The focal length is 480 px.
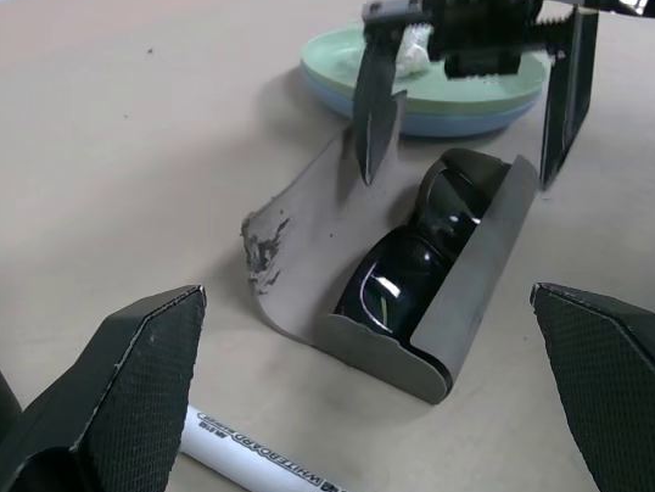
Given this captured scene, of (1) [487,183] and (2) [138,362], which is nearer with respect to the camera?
(2) [138,362]

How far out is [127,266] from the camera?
0.231 m

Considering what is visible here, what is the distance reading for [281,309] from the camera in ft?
0.689

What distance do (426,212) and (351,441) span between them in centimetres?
11.7

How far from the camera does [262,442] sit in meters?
0.165

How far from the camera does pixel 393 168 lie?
0.290 metres

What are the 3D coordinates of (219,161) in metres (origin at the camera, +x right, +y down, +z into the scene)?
(-0.069, -0.054, 0.310)

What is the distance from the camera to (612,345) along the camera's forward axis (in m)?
0.075

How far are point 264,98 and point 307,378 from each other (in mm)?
265

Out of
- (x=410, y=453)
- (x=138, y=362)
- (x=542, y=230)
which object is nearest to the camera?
(x=138, y=362)

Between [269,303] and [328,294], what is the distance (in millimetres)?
28

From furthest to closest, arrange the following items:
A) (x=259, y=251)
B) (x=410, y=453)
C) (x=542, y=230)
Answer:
1. (x=542, y=230)
2. (x=259, y=251)
3. (x=410, y=453)

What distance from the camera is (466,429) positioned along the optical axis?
6.68 inches

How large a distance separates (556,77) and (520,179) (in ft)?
0.215

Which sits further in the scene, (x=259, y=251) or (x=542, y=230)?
(x=542, y=230)

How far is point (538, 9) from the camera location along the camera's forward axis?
206 mm

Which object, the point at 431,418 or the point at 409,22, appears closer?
the point at 431,418

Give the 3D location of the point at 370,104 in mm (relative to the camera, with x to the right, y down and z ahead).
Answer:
(21, -69, 234)

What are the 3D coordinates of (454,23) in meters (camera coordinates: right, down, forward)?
(0.057, -0.099, 0.216)

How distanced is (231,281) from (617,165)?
0.264 metres

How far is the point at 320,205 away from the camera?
0.232 m

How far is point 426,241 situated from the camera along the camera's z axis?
0.705 ft

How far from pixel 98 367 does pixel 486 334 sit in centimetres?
17.1
